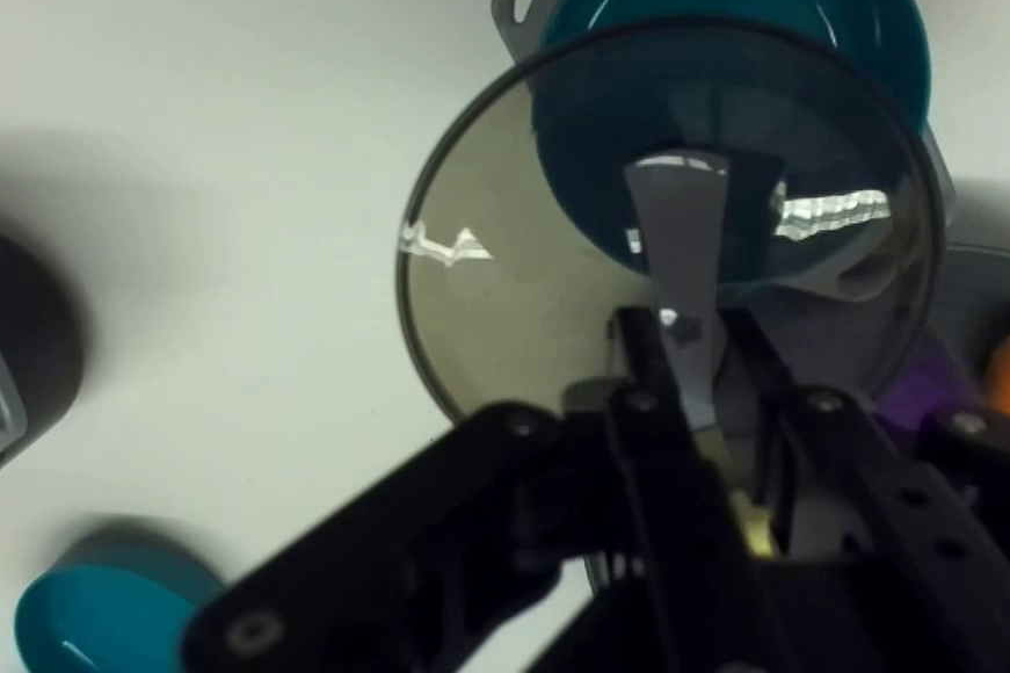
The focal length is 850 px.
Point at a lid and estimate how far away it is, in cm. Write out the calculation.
Pixel: (682, 166)
Endpoints: (403, 227), (938, 197)
Span in pixels = sqrt((938 - 403)**2 + (227 - 197)**2) = 536 px
Actual span ~ 11.2 cm
Depth = focal length * actual span / span in pixels = 850 * 11.2 / 536 = 17.8 cm
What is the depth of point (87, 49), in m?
0.354
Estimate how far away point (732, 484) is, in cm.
14.4
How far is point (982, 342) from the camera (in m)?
0.333
